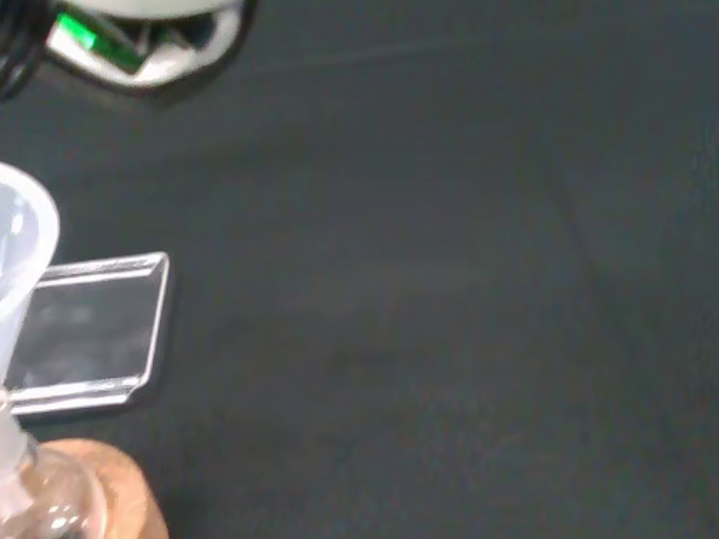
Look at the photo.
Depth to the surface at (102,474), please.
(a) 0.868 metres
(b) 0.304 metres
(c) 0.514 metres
b
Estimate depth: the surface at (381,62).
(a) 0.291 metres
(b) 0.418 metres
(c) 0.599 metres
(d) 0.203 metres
c
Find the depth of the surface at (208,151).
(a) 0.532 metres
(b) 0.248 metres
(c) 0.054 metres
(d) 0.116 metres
a
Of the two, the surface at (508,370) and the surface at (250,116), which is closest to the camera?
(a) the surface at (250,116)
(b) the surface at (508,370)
b
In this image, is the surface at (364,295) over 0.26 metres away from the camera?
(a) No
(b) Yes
b
